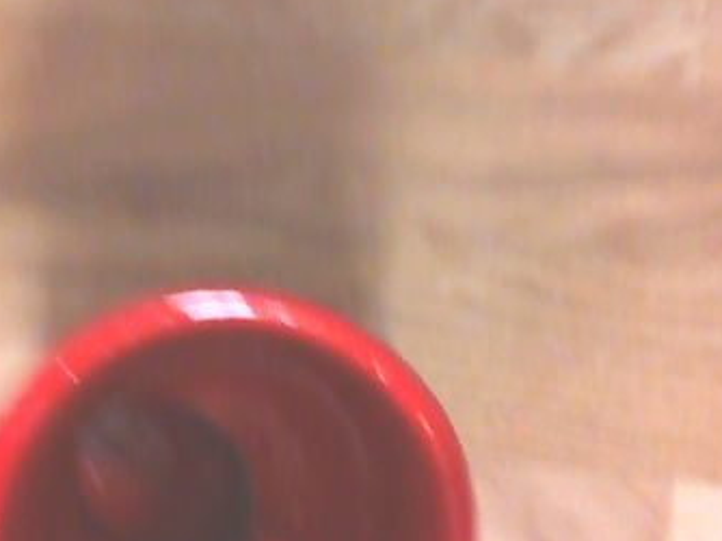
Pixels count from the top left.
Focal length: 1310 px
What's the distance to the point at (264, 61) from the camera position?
30.8 cm

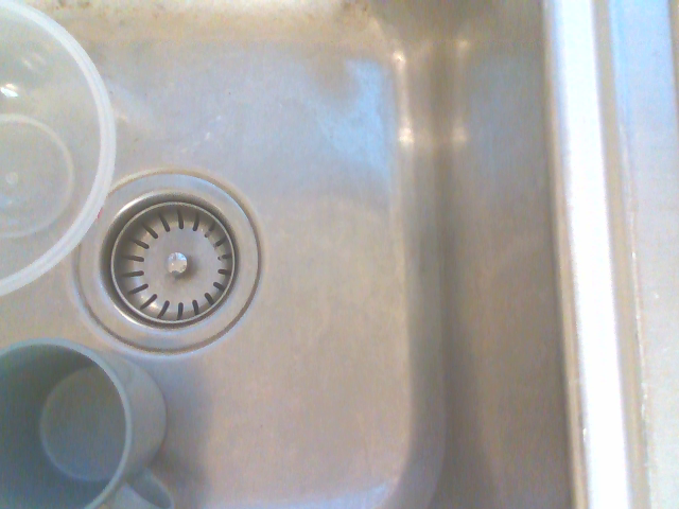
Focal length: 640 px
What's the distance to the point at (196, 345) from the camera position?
34.4 cm

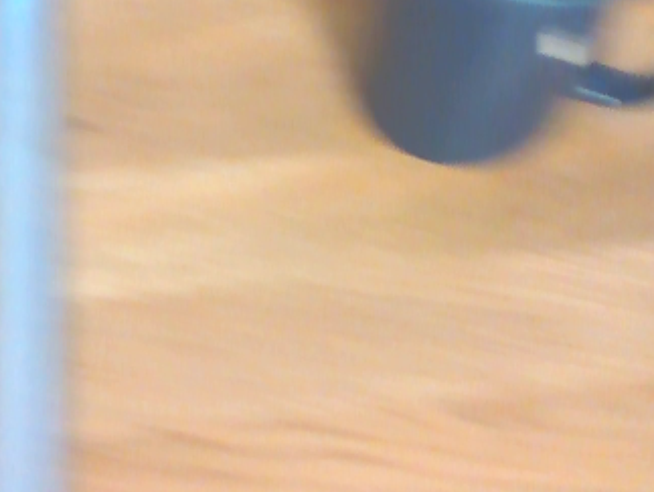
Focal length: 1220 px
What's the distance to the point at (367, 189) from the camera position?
42.4 cm

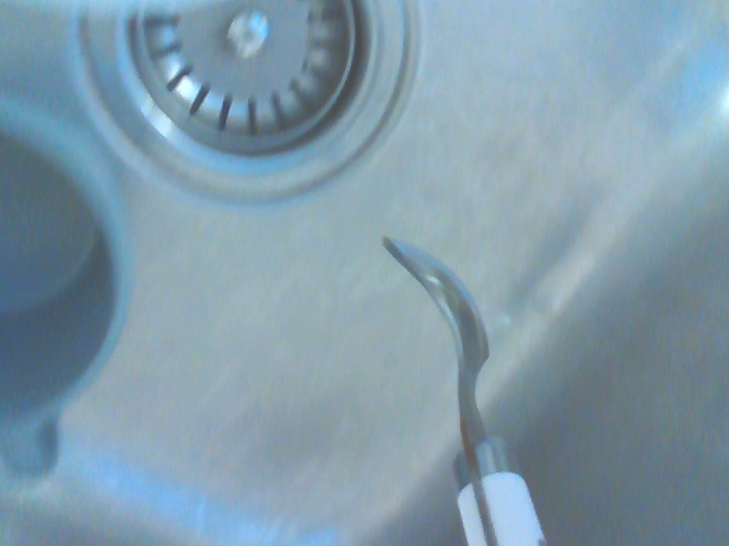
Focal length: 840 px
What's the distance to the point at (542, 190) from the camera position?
29.2 cm

